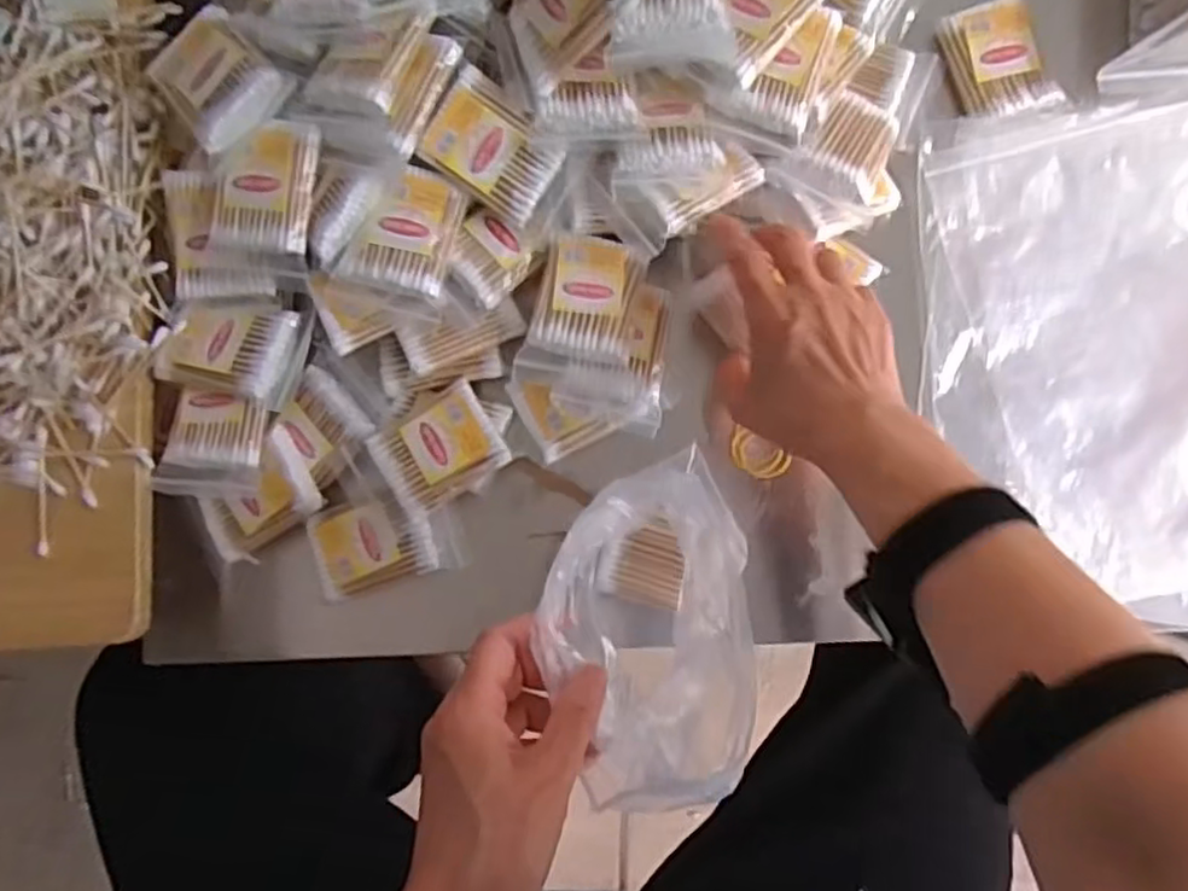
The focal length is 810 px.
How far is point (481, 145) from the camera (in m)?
0.450
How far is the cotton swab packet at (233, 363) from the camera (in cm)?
47.3
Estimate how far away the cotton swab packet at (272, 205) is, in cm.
45.2
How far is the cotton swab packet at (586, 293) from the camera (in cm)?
46.5
